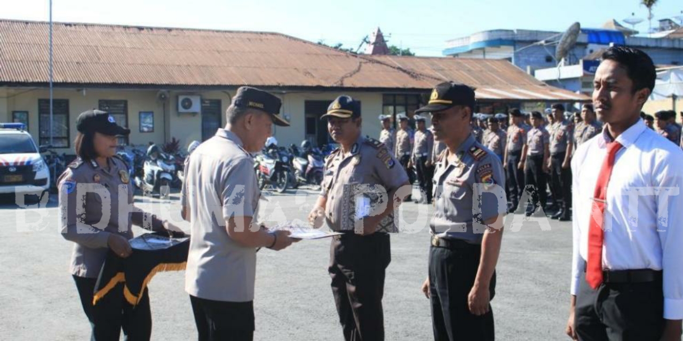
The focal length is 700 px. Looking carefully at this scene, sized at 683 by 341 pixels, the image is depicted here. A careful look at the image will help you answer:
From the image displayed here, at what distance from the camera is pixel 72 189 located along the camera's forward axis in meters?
4.19

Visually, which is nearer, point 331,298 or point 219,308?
point 219,308

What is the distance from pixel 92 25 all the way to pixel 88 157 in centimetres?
2382

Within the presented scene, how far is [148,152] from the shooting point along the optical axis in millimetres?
17578

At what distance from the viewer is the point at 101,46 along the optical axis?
24.3 meters

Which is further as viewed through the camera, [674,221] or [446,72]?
[446,72]

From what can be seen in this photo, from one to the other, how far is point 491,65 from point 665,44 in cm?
2597

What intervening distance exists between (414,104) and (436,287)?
23818mm

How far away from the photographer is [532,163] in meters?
13.1

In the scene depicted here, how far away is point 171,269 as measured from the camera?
419cm

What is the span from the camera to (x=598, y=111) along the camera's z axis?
3.06 m

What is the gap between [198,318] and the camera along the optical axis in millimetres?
3686

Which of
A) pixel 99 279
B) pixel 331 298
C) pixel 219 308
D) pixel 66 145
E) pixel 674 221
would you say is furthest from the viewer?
pixel 66 145

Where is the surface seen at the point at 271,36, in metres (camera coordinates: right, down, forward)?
(-2.91, -5.60, 29.34)

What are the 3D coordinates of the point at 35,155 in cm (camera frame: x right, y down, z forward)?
(-672, -33, 1541)

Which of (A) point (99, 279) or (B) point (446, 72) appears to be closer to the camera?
(A) point (99, 279)

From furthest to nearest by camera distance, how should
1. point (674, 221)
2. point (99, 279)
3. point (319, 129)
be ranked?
point (319, 129), point (99, 279), point (674, 221)

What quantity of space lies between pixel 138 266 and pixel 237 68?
69.2 feet

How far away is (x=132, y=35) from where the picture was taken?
2600 centimetres

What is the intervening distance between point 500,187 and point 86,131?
8.28ft

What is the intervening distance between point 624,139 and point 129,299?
2.89 meters

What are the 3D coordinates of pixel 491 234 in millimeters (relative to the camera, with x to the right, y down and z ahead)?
(770, 329, 3607)

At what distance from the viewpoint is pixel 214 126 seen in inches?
957
